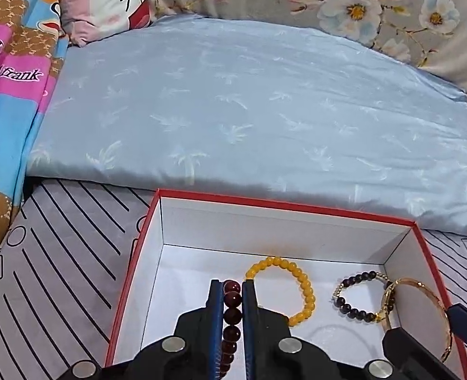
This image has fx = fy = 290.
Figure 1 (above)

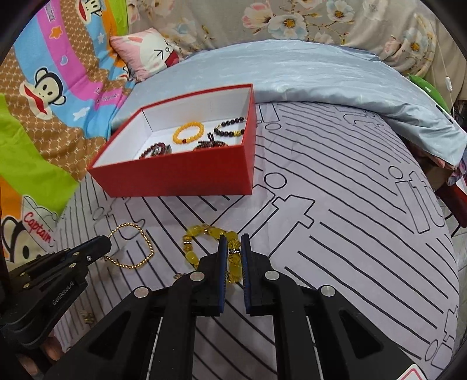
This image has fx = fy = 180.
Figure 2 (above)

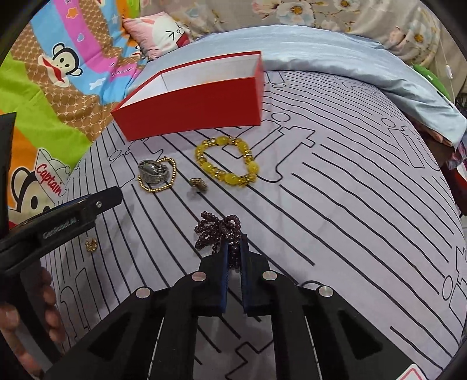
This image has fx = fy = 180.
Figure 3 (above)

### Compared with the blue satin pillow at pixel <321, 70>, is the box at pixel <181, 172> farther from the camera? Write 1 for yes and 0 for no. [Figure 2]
0

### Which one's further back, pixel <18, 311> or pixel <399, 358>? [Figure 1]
Of the two, pixel <18, 311> and pixel <399, 358>, the farther is pixel <18, 311>.

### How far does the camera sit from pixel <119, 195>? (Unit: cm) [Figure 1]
In camera coordinates, pixel <119, 195> has a depth of 28.7 cm.

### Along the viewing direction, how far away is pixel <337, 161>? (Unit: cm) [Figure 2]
Pixel <337, 161> is at a depth of 20.2 cm.

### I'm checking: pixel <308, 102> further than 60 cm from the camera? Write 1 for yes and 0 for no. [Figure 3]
0

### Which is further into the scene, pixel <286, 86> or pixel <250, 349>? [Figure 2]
Between pixel <286, 86> and pixel <250, 349>, the greater distance from the camera belongs to pixel <286, 86>.

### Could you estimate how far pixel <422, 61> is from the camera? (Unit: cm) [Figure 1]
The camera sees pixel <422, 61> at a depth of 86.0 cm.

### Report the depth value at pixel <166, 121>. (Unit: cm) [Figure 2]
The scene depth at pixel <166, 121> is 32.1 cm.

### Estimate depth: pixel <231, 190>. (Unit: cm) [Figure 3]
The distance from the camera to pixel <231, 190> is 16.7 cm.

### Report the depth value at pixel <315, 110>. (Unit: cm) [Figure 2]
Seen from the camera, pixel <315, 110> lies at a depth of 28.6 cm.

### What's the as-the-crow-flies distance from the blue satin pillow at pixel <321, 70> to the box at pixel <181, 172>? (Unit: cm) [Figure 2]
distance from the blue satin pillow at pixel <321, 70> to the box at pixel <181, 172> is roughly 49.6 cm

